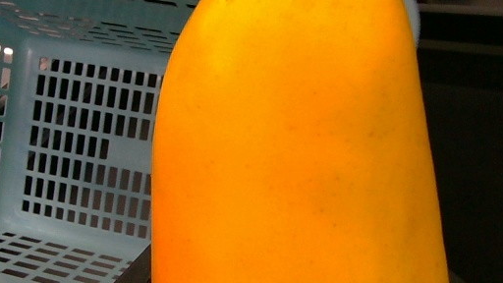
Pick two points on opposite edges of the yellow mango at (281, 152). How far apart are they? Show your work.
True size ≈ 5.0 cm
Opposite edges: (153, 152), (429, 152)
Size in the image = 429 - 153 = 276 px
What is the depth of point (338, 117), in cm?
6.3
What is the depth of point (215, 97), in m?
0.07
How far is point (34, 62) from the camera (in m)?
0.41
